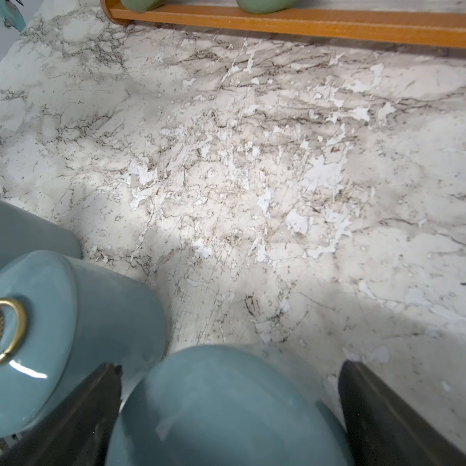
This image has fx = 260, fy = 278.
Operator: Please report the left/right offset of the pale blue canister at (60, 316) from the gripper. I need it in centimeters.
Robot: Left 7.4 centimetres.
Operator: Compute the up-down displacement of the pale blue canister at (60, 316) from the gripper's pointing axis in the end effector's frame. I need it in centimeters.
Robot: Up 1.0 centimetres.
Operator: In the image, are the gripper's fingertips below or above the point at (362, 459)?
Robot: Above.
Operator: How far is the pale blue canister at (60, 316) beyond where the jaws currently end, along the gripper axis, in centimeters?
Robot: Roughly 2.0 centimetres.
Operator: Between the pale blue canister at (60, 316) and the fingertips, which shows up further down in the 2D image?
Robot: The fingertips.
